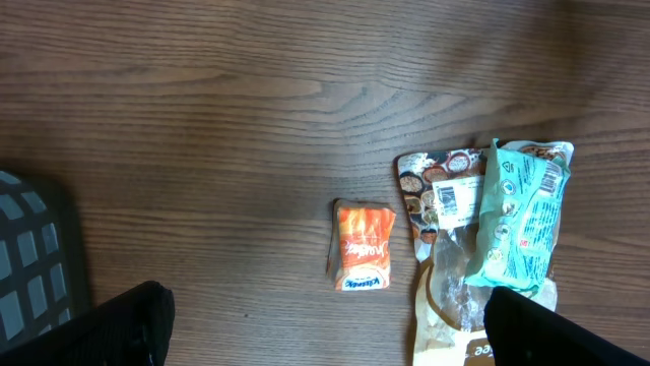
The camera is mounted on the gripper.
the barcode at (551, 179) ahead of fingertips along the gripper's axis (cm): 17.4
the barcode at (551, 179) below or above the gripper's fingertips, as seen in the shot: above
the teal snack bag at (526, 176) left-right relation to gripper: right
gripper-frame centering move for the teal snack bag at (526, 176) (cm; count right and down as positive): (16.0, 3.8)
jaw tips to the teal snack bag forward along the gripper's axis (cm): 16.8
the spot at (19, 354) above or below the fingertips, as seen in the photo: below
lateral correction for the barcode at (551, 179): right
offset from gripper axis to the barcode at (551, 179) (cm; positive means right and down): (18.7, 4.3)
